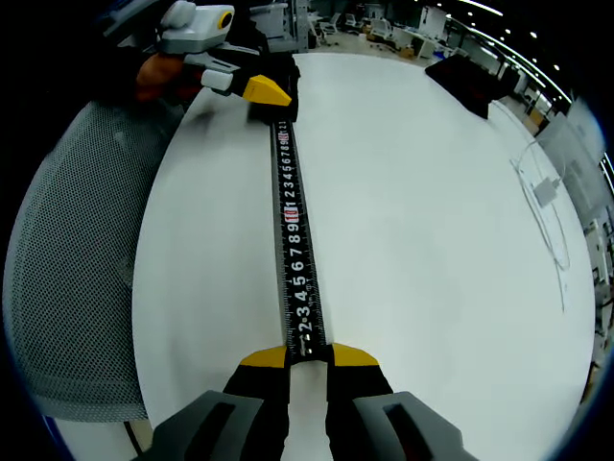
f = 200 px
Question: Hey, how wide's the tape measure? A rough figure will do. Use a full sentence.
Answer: The tape measure is roughly 23mm across.

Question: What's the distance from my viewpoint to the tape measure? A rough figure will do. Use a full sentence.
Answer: In this image, the depth of the tape measure is roughly 122mm.

